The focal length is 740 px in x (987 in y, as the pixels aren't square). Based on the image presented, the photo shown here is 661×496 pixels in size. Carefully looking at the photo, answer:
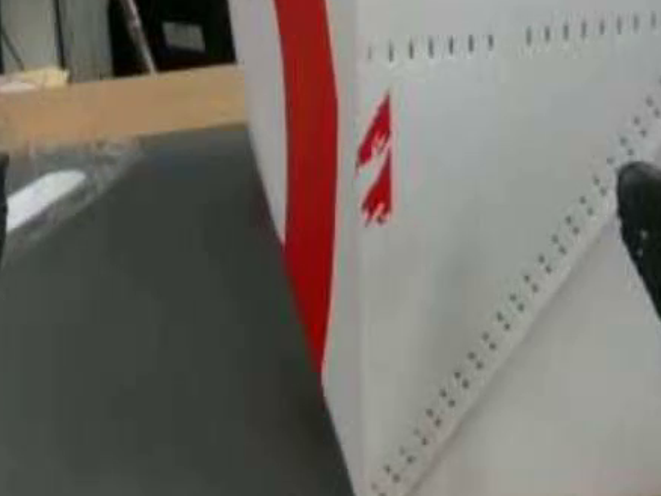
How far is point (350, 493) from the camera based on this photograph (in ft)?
0.687

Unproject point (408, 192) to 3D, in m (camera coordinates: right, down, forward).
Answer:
(0.017, -0.010, 0.166)

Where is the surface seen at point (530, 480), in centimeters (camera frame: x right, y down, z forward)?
(4.7, 4.1, 18.7)

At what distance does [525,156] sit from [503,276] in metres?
0.022

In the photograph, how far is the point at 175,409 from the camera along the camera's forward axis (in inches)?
9.77

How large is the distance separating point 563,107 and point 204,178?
0.322 metres

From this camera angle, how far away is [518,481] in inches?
7.35

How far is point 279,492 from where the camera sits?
0.692 ft

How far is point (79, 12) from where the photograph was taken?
2.129 metres

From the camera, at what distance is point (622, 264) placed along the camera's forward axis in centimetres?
18.0

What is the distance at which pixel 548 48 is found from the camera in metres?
0.165

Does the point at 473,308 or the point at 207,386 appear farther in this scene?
the point at 207,386

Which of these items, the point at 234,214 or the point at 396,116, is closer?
the point at 396,116

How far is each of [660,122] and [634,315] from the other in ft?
0.114

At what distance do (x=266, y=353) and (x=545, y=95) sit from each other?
0.469 feet

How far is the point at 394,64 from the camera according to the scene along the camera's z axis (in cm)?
15.8

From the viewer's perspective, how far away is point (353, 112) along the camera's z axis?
0.162m

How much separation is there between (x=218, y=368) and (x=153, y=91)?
0.482m

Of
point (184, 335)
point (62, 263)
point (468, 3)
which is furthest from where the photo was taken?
point (62, 263)

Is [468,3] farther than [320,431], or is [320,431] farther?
[320,431]

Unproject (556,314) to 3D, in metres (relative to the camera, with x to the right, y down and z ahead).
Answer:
(0.052, 0.011, 0.179)

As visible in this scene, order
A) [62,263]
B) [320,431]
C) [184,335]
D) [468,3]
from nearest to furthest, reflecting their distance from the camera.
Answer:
[468,3] → [320,431] → [184,335] → [62,263]

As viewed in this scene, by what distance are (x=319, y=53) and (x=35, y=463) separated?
0.439 ft
